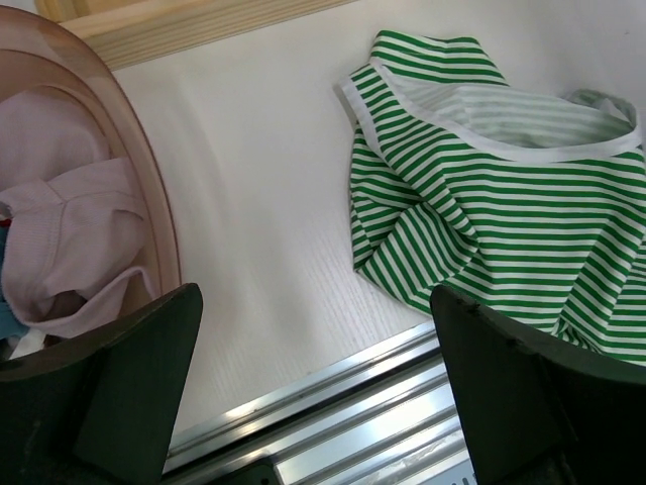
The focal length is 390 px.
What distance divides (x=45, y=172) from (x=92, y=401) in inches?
9.42

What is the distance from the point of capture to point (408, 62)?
1.221 feet

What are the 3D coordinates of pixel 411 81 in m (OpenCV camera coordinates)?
(0.083, -0.158, 0.375)

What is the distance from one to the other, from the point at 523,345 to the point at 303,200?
285 mm

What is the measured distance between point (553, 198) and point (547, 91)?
0.139 meters

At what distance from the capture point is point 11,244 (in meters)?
0.221

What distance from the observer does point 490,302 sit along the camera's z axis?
12.87 inches

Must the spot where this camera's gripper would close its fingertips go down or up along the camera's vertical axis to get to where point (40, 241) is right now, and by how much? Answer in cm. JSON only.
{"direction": "up", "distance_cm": 2.2}

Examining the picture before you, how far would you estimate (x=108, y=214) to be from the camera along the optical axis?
248 millimetres

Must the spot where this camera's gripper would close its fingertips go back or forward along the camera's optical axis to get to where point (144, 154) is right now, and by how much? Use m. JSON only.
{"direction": "forward", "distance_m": 0.101}

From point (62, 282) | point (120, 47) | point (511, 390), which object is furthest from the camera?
point (120, 47)

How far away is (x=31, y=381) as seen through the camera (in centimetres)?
6.3

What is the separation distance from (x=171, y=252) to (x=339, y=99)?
221mm

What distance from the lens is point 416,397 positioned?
13.92 inches

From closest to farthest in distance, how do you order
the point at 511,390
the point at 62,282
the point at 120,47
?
1. the point at 511,390
2. the point at 62,282
3. the point at 120,47

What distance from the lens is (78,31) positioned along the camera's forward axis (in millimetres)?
302

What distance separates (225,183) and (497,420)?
305 mm

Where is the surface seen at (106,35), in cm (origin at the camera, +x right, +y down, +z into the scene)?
(-17.4, -16.8, 31.1)

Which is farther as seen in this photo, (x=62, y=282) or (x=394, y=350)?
(x=394, y=350)

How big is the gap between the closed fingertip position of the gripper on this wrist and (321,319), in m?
0.207

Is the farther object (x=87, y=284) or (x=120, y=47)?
(x=120, y=47)

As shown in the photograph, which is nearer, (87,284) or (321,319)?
(87,284)

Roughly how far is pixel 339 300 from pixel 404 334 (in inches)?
2.64

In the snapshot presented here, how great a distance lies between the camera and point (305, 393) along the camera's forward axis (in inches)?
13.59

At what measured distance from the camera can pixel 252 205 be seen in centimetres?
35.4

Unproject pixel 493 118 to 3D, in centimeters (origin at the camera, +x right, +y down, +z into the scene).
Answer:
(15.0, -11.3, 34.8)

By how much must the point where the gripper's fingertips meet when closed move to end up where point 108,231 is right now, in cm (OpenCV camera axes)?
(-13.5, -2.8, 9.9)
